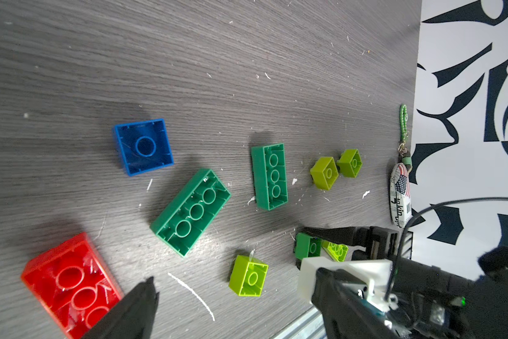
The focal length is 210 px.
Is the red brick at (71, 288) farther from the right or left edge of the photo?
right
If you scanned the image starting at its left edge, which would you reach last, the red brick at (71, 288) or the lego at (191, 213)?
the lego
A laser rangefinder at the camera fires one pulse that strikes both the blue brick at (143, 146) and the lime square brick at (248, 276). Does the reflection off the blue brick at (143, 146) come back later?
no
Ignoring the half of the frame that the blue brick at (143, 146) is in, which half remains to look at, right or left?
right
